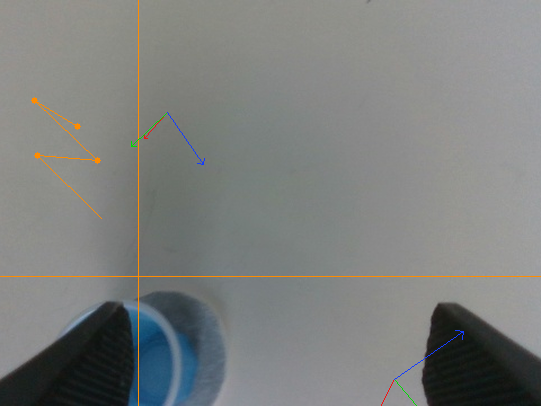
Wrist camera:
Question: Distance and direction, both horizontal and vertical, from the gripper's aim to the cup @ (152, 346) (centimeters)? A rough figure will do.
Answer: 7 left and 13 down

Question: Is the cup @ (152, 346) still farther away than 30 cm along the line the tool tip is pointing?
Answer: No.

